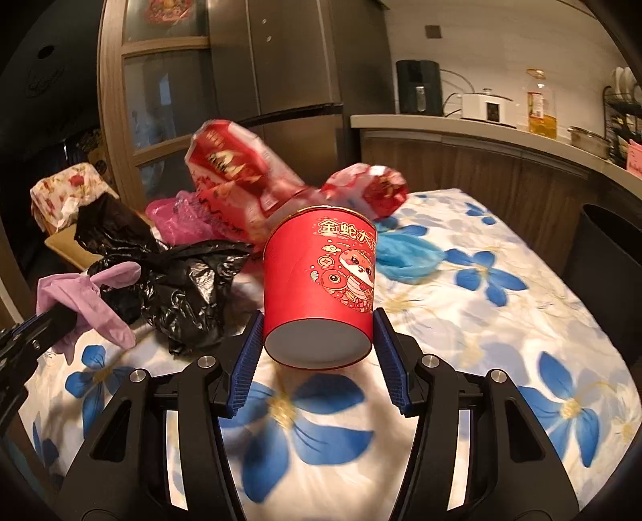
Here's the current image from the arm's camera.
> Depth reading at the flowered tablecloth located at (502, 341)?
Its depth is about 0.137 m.
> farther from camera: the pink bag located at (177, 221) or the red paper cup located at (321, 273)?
The pink bag is further.
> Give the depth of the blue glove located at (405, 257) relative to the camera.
Maybe 0.212 m.
